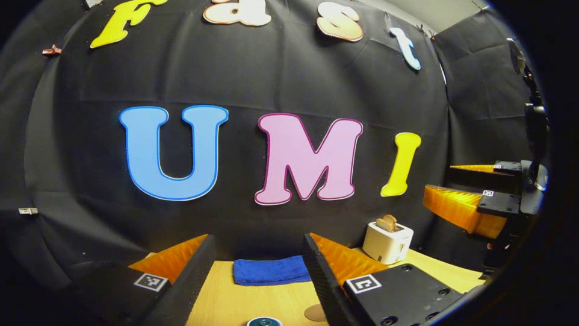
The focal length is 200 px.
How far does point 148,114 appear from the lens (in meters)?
0.418

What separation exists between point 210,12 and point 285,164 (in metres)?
0.678

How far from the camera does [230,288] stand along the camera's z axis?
48.7cm

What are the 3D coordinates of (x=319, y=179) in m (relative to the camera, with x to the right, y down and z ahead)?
(0.100, 0.060, 0.622)

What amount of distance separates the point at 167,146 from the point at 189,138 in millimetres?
72

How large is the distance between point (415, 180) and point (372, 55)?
632 mm

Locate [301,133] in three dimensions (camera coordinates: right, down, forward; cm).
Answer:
(3.6, -9.9, 56.7)

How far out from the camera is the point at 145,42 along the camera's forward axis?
382 mm

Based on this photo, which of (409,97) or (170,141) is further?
(409,97)

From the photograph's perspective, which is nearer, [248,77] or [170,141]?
[170,141]

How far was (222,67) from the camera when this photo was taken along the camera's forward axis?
486mm

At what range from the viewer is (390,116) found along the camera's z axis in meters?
0.661

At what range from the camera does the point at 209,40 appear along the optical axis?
0.462m

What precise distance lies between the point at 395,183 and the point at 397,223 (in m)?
0.237

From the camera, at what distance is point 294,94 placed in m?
0.557

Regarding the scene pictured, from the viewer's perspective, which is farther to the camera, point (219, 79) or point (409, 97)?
point (409, 97)

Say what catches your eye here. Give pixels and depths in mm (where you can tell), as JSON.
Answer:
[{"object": "light wooden table", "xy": [226, 308]}, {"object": "dark stand", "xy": [533, 109]}, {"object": "folded blue cloth", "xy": [271, 270], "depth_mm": 599}, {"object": "white toaster", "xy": [387, 241], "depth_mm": 599}, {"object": "small round coaster", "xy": [315, 313]}]

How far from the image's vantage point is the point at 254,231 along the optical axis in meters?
0.606
